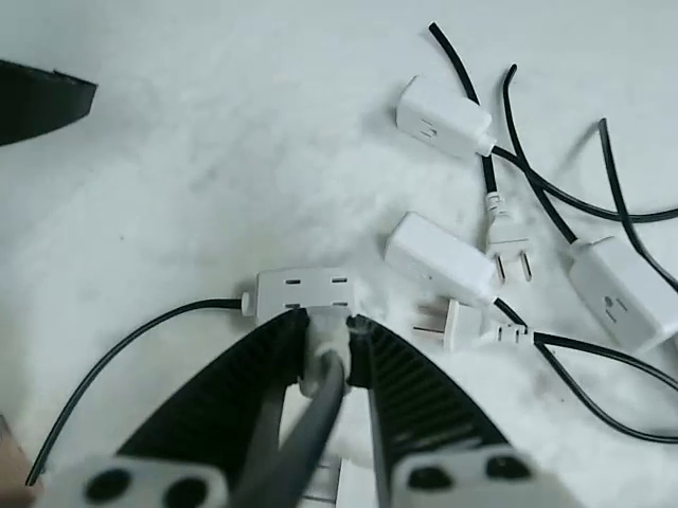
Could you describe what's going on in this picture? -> A gripper with black, ribbed fingers is holding a white piece on a cord, right by a white outlet block. More white outlet blocks and two-prong plugs with black cords are scattered to the right. Another dark object pokes in at the upper left.
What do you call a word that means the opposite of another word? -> A word with the opposite meaning is called an antonym.
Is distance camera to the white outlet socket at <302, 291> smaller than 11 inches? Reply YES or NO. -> YES.
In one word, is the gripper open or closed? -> Closed
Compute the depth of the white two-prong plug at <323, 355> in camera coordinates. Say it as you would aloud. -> Five inches.
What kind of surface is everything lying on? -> A plain whitish surface
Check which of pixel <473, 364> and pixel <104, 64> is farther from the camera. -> Pixel <104, 64>.
